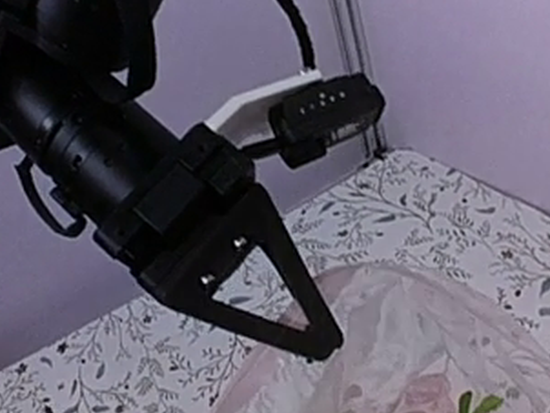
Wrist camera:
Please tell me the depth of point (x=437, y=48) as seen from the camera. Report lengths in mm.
766 mm
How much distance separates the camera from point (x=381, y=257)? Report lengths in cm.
76.2 cm
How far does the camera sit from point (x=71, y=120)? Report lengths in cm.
26.6 cm
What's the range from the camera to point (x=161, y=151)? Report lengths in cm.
27.0 cm
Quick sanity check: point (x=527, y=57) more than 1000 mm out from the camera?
no
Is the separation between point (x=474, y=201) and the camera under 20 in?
no
